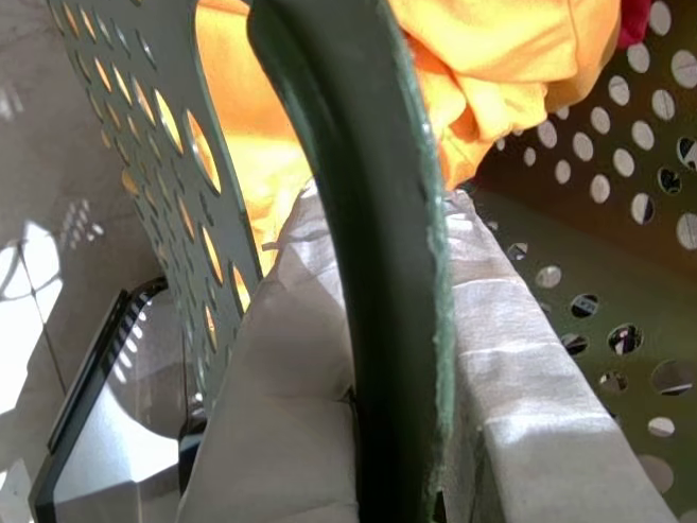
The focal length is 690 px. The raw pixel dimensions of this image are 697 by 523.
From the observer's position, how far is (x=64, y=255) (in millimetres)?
695

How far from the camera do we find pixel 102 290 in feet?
2.327

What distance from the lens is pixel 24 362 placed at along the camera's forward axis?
0.675 metres

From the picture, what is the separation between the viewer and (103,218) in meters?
0.713

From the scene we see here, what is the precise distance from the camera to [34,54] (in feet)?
2.245

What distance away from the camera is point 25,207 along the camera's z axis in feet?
2.229
